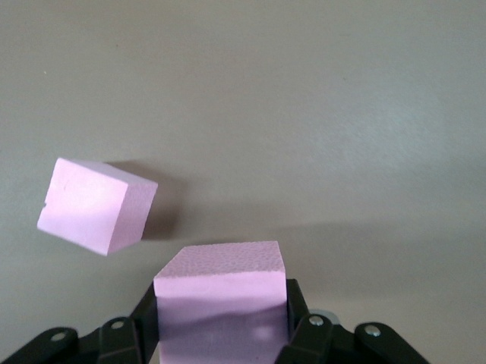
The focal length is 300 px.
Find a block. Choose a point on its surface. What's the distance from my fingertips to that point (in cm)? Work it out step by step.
Where the fingertips would meet: pixel (225, 290), depth ≈ 16.4 cm
Block: pixel (99, 204), depth ≈ 22.7 cm
Forward = object depth - fingertip depth = 22.7 - 16.4 = 6.3 cm
Right of the fingertips ≈ -10.2 cm
Down from the fingertips ≈ -4.3 cm
Total distance = √(forward² + right² + down²) = √(6.3² + (-10.2)² + (-4.3)²) = 12.7 cm
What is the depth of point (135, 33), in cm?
28.7
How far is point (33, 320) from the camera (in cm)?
29.8
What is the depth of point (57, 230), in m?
0.231
